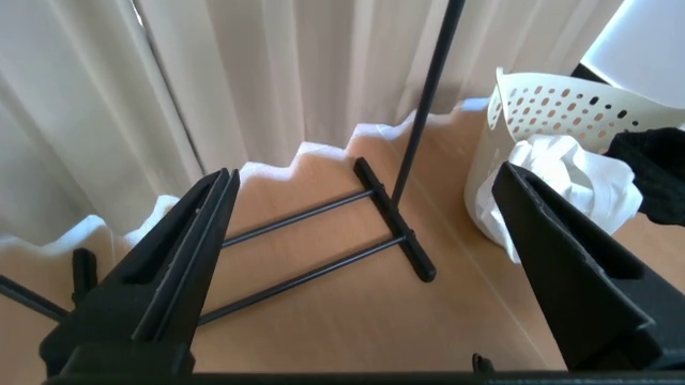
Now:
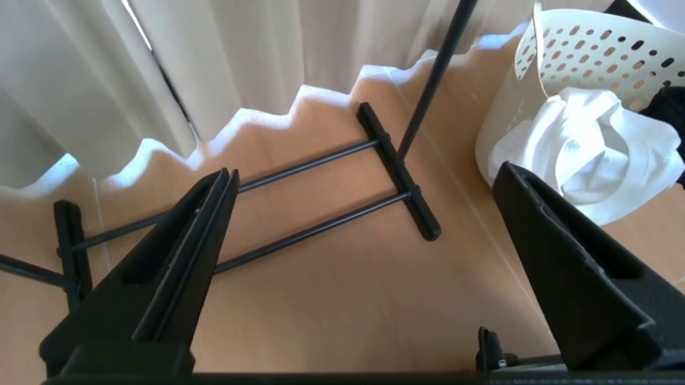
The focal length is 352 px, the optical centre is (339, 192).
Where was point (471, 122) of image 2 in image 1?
[458, 172]
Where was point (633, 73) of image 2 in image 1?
[595, 124]
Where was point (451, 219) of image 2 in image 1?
[445, 261]
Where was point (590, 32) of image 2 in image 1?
[551, 91]
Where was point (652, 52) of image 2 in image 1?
[607, 106]
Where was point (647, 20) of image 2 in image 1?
[604, 82]
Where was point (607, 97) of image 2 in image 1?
[567, 140]
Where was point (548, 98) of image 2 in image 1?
[517, 143]
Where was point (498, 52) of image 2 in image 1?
[479, 113]
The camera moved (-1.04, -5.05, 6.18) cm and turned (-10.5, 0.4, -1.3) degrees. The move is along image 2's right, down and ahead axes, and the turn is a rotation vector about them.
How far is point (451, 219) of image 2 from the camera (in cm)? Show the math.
Same point in image 1: (445, 261)
Lens distortion: small
With the camera's turn undone = (445, 261) rotated by (10.5, -0.4, 1.3) degrees = (439, 198)
Parallax in y = 198 − 219 = -21 px
Pixels from centre = 198 − 192 = 6 px
Depth = (focal length × move down − pixels from centre × move ahead) ÷ parallax = (352 × (-5.05) − 6 × 6.18) ÷ (-21) = (-1777.6 − 37.08) ÷ (-21) = -1814.68 ÷ (-21) = 86.4 cm
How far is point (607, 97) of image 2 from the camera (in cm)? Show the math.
Same point in image 1: (567, 140)
Lens distortion: small
With the camera's turn undone = (567, 140) rotated by (10.5, -0.4, 1.3) degrees = (575, 77)
Parallax in x = 575 − 607 = -32 px
Pixels from centre = 575 − 339 = 236 px
Depth = (focal length × move right − pixels from centre × move ahead) ÷ parallax = (352 × (-1.04) − 236 × 6.18) ÷ (-32) = (-366.08 − 1458.48) ÷ (-32) = -1824.56 ÷ (-32) = 57.0 cm
